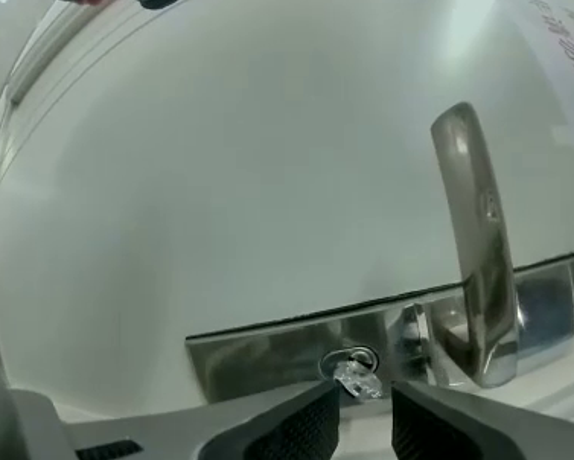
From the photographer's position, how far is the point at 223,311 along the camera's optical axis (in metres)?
0.17

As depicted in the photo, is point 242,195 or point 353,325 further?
point 242,195

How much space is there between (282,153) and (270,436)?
17.1 centimetres

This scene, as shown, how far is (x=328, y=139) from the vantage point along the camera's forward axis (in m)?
0.17

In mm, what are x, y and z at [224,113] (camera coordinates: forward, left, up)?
(201, 57, 100)

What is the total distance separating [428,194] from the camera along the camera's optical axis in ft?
0.46

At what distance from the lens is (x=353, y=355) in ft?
0.43

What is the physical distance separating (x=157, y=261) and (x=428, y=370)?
0.23 metres

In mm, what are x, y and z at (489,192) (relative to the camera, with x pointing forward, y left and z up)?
(70, -79, 19)

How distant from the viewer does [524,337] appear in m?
0.09

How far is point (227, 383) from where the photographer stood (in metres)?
0.16

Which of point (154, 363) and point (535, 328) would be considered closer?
point (535, 328)

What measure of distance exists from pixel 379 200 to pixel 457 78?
0.437 feet

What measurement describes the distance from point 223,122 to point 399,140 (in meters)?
0.14

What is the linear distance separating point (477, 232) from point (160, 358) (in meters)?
0.26

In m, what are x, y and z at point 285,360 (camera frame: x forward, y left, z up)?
(0.146, 0.005, -0.089)

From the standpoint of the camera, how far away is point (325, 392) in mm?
88

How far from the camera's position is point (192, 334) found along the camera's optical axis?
0.593 ft

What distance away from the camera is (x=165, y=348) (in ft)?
0.62

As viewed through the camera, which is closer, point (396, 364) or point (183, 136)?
point (396, 364)

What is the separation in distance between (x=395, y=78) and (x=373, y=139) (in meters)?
0.06
